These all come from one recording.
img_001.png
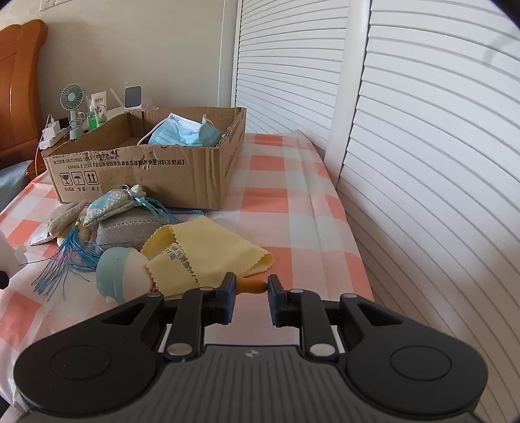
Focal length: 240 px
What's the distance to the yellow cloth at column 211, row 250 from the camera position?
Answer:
0.202 m.
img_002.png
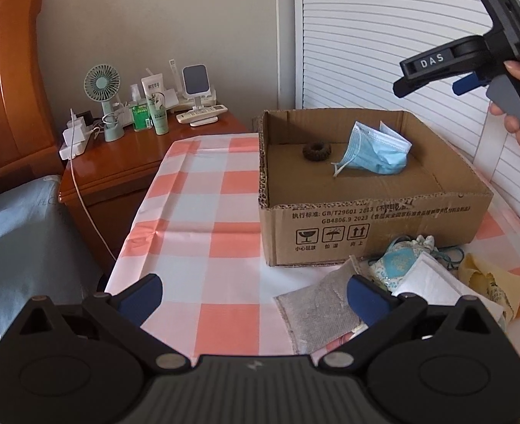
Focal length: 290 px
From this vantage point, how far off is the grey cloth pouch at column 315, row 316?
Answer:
0.223 m.
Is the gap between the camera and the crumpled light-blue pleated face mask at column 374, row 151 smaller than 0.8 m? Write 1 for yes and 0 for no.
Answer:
1
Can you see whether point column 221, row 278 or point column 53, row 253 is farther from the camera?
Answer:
Point column 53, row 253.
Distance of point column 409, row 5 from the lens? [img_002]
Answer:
0.456 m.
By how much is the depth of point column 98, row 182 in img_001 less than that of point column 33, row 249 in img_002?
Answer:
0.174 m.
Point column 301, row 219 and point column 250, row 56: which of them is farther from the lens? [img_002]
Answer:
Point column 250, row 56.
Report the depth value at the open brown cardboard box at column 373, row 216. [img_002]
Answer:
0.244 m.
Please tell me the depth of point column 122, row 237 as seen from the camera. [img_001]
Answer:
0.220 m.
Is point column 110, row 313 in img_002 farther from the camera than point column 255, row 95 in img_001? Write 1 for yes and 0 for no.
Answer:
0
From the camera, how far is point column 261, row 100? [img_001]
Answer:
0.747 m.
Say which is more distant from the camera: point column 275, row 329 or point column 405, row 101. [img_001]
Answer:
Point column 405, row 101.
